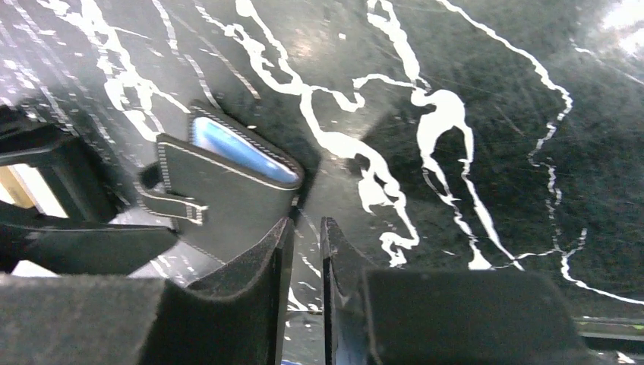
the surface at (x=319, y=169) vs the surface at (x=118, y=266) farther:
the surface at (x=118, y=266)
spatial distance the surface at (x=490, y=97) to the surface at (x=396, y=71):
3.3 cm
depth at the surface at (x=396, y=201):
14.9 cm
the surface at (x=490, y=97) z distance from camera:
10.6 cm
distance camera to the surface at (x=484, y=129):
11.2 cm
